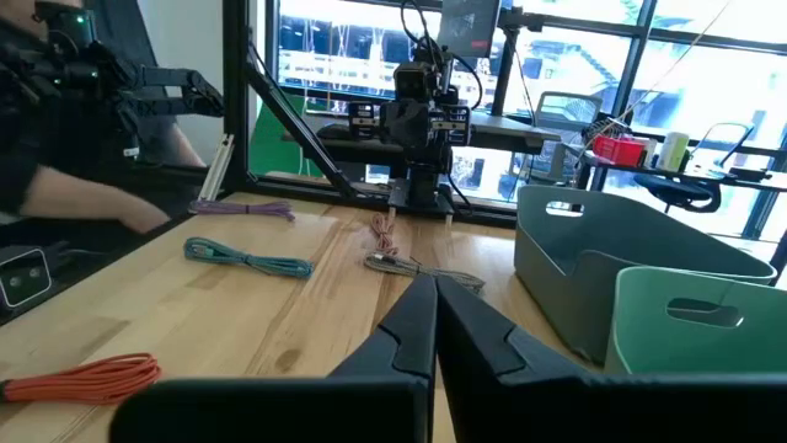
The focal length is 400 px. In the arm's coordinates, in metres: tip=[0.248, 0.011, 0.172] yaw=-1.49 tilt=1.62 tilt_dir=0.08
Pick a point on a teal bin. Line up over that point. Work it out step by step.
Teal bin: at (697, 324)
Spot straight below the gripper: below the picture
Offset right in the picture ≈ 0.256 m
Offset up in the picture ≈ 0.194 m
Picture right, in the arm's axes = (cos(yaw), sin(yaw)) = (cos(-1.49), sin(-1.49)) = (0.081, -0.997)
Picture up, in the arm's axes = (-sin(yaw), cos(yaw)) = (0.997, 0.081)
Move = offset right * picture right + offset up * picture up = 0.256 * (0.081, -0.997) + 0.194 * (0.997, 0.081) = (0.214, -0.240) m
Goal = tip + move = (0.248, 0.011) + (0.214, -0.240) = (0.462, -0.229) m
Length of the move = sqrt(0.214^2 + (-0.240)^2) = 0.322 m
Lined up before moving (within 0.02 m)? 0.322 >= 0.02, so no
